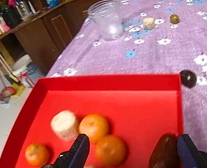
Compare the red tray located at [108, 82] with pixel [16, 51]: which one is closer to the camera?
The red tray located at [108, 82].
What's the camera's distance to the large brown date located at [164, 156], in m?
0.125 metres.
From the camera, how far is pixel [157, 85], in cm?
20.6 centimetres.
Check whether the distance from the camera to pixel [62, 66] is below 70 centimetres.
Yes.
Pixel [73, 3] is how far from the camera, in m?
1.259 metres.
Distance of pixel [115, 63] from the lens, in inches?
11.8 inches.
